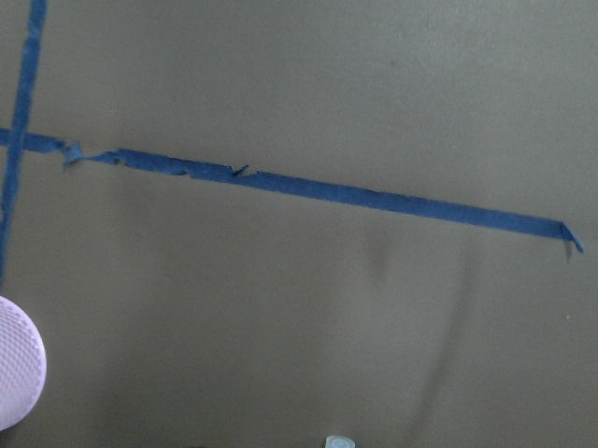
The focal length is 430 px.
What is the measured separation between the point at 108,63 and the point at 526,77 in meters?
0.231

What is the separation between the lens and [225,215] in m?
0.243

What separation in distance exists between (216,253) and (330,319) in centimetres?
7.4

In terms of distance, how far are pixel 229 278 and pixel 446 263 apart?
0.397ft

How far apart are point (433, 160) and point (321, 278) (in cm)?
9.0

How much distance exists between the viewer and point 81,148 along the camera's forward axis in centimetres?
24.6

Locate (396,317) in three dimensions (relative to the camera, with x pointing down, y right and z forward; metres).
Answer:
(0.053, 0.054, 0.240)

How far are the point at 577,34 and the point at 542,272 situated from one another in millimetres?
130

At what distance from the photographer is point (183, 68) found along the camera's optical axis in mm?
242

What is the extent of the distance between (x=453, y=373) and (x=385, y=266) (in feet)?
0.232

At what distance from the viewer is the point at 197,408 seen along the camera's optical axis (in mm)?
247

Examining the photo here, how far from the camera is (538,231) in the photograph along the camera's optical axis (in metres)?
0.235

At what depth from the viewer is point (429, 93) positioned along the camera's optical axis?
236mm

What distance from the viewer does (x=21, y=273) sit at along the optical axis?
25.0cm

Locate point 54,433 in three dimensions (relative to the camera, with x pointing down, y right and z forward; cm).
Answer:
(12.4, -14.4, 25.2)

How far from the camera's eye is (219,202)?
0.798ft

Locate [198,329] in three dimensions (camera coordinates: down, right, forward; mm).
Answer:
(61, -58, 246)

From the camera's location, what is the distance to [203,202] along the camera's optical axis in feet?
0.799
